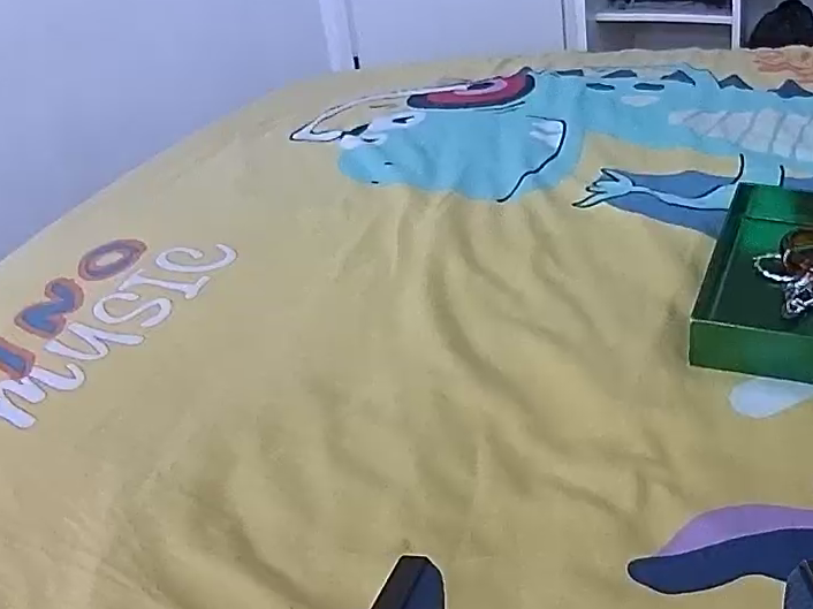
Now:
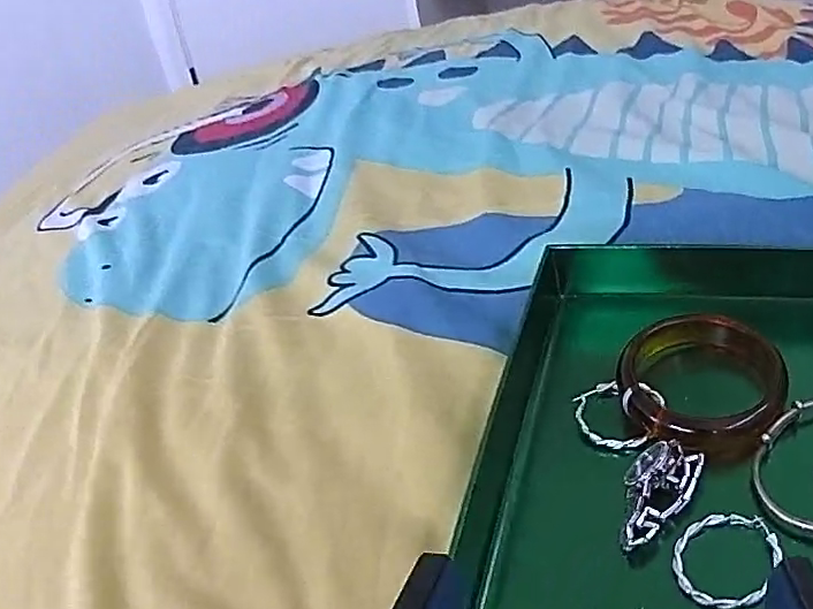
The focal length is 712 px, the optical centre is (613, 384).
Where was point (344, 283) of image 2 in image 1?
[598, 191]
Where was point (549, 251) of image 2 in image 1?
[740, 185]
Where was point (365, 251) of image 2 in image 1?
[609, 178]
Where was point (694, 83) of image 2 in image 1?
out of view
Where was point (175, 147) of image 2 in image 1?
[412, 103]
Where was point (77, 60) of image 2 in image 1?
[257, 29]
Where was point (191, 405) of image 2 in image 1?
[497, 238]
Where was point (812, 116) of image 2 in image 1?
out of view
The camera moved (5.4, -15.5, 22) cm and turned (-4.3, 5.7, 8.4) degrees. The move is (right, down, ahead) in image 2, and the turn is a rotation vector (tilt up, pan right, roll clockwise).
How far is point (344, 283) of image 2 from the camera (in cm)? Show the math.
Same point in image 1: (598, 191)
Lens distortion: too large to triangulate
Estimated depth ≈ 40.0 cm
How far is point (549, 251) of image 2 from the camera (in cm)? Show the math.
Same point in image 1: (740, 185)
Lens distortion: too large to triangulate
Estimated depth ≈ 35.5 cm
